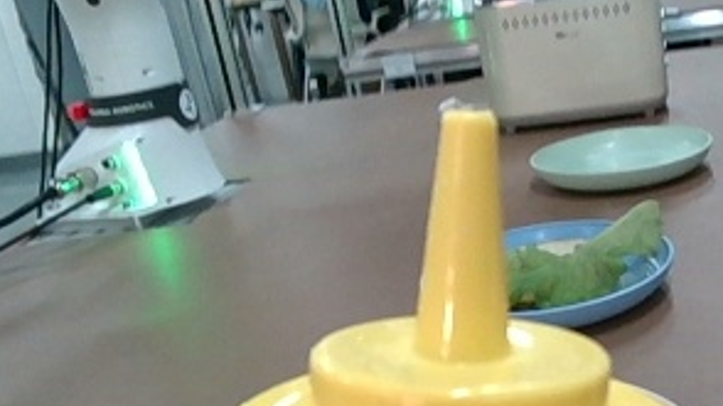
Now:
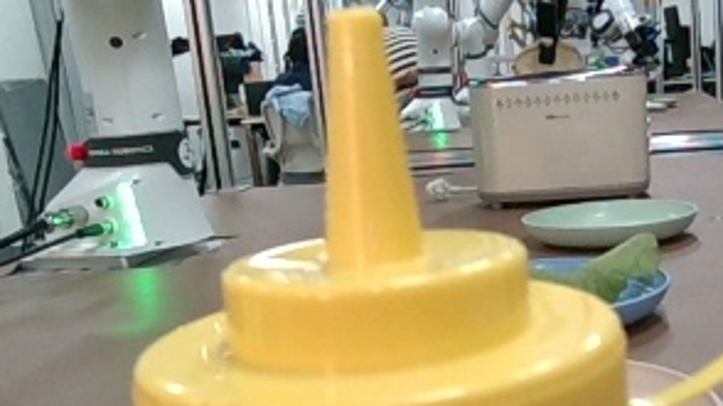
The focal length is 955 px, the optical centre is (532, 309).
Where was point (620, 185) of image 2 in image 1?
[636, 102]
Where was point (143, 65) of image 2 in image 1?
[126, 20]
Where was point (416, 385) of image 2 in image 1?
moved
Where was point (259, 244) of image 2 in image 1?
[271, 192]
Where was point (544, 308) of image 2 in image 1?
moved
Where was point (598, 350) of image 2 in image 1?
moved
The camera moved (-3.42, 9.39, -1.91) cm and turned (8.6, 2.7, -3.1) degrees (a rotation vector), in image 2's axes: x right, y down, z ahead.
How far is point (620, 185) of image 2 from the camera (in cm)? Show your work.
Same point in image 1: (636, 102)
Lens distortion: small
Without the rotation = (636, 102) rotated by (-8.6, -2.7, 3.1) degrees = (596, 253)
Shift in y = 253 - 185 = 68 px
Pixels from centre = 253 - 309 = -56 px
Depth = (focal length * move down - pixels from centre * move ahead) / shift = (955 * 9.39 - (-56) * (-1.91)) / 68 = (8967.45 - 106.96) / 68 = 8860.49 / 68 = 130.3 cm
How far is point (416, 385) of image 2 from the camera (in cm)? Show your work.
Same point in image 1: it moved, so can't triangulate
Depth: about 9.6 cm
